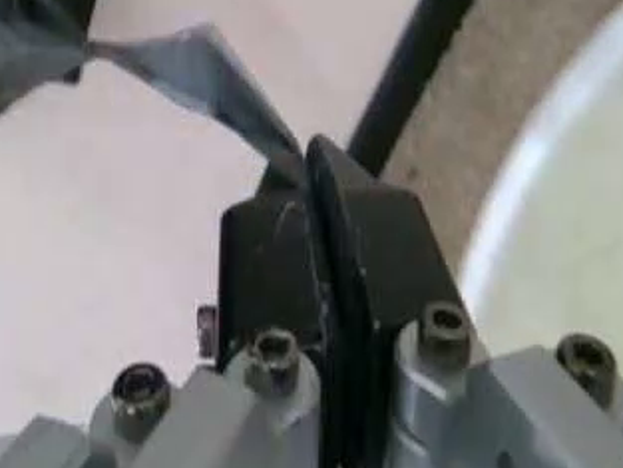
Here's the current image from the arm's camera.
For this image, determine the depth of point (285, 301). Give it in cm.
10.6 centimetres
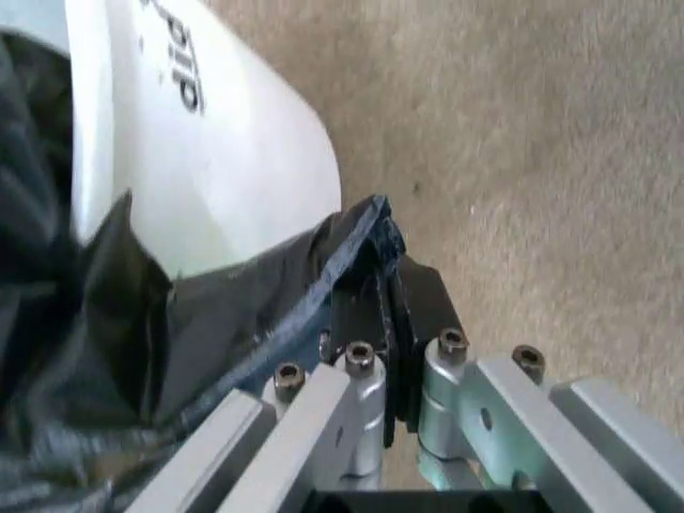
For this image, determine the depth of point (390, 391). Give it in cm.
9.7 centimetres
